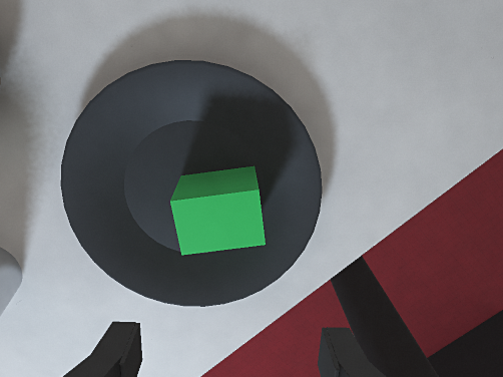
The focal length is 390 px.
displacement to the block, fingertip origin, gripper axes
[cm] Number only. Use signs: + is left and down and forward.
1.1, -1.8, 11.3
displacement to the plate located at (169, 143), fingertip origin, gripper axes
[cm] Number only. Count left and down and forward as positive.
5.1, -5.3, 17.0
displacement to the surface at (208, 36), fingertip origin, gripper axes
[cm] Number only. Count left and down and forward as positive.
1.8, -13.0, 17.1
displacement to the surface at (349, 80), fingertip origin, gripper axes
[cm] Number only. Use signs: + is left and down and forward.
-8.6, -10.0, 17.4
